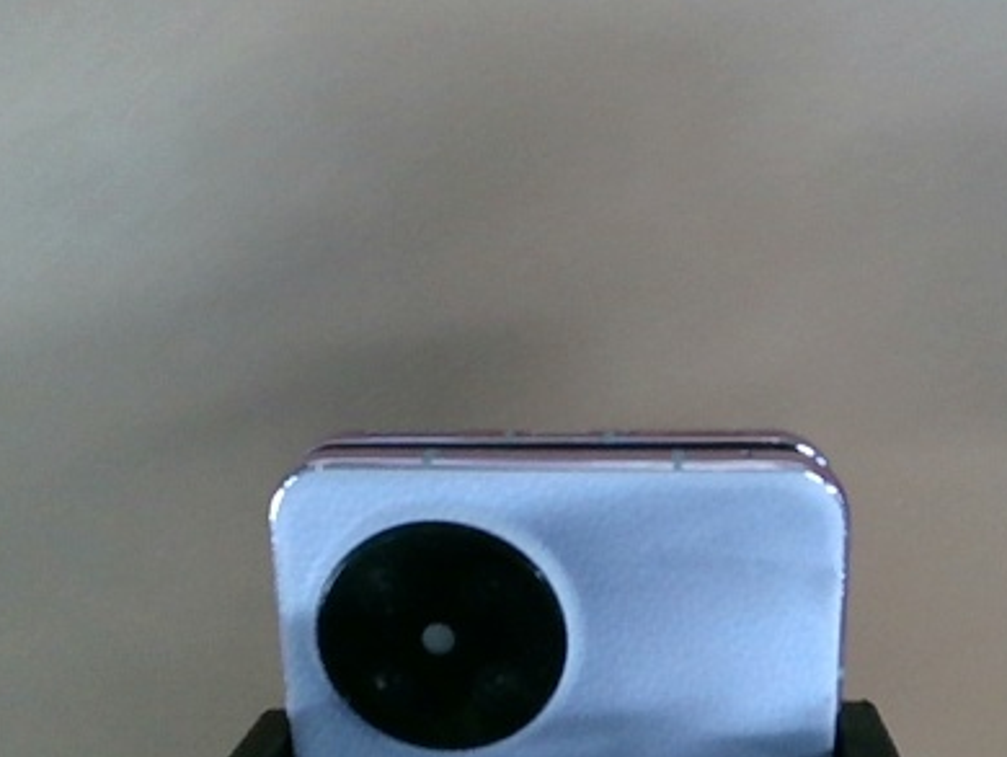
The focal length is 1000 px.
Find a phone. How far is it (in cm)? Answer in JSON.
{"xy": [564, 642], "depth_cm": 12.6}
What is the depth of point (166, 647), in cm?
33.8
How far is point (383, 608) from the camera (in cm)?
12.6
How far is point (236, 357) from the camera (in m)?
0.297
